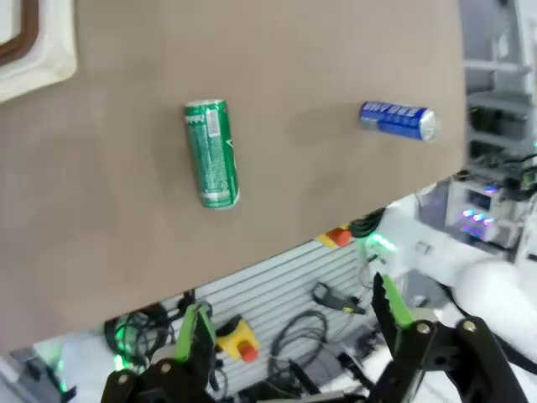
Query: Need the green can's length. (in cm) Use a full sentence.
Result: From one end to the other, the green can is roughly 13.2 cm.
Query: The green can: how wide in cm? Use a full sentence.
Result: The physical width of the green can comes out to 4.7 cm.
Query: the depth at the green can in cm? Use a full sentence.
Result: The camera's distance to the green can comes out to 32.6 cm.
